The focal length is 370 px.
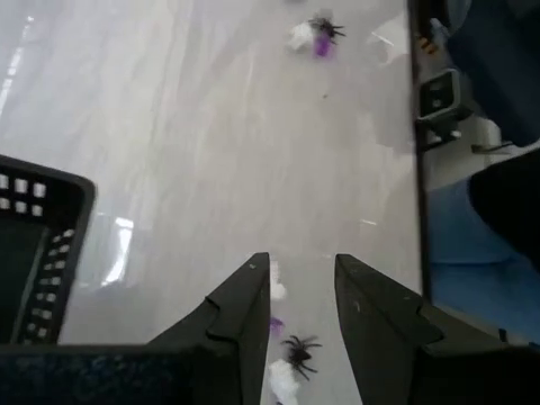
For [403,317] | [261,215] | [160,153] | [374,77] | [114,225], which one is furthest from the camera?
[374,77]

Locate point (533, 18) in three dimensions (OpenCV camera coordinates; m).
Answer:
(0.942, -0.657, 1.295)

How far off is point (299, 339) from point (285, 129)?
0.515 ft

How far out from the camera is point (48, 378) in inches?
1.40

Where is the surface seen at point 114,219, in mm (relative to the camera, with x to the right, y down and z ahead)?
(-90, 10, 209)

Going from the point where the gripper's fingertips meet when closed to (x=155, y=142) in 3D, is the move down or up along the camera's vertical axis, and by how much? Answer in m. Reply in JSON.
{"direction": "up", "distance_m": 0.058}

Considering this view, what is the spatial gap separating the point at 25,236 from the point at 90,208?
59 mm

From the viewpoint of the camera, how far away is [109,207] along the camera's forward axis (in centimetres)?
20.9

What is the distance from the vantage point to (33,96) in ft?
0.657

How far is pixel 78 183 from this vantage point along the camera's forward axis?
151 millimetres

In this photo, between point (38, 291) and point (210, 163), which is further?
point (210, 163)

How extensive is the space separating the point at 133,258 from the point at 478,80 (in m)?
1.358

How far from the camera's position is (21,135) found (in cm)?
19.4

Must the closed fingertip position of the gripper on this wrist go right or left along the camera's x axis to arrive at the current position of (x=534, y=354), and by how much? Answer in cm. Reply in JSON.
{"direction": "right", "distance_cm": 1.6}

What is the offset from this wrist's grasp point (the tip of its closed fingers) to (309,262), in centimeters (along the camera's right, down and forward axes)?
(2.0, 2.5, 16.5)

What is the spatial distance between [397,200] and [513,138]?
3.809 feet

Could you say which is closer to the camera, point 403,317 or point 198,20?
point 403,317

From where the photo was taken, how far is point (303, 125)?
0.978 feet

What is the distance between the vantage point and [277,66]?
11.68 inches

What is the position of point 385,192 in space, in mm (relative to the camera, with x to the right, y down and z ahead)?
(105, -9, 334)

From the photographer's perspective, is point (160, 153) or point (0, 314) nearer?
point (0, 314)

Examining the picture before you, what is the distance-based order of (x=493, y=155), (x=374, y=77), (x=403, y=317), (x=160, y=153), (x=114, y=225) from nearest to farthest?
(x=403, y=317) < (x=114, y=225) < (x=160, y=153) < (x=374, y=77) < (x=493, y=155)

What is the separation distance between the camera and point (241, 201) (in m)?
0.254

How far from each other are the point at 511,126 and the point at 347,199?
121.0cm

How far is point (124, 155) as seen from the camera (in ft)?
0.719

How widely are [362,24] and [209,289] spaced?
30.2cm

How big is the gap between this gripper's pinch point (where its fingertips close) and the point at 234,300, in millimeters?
40
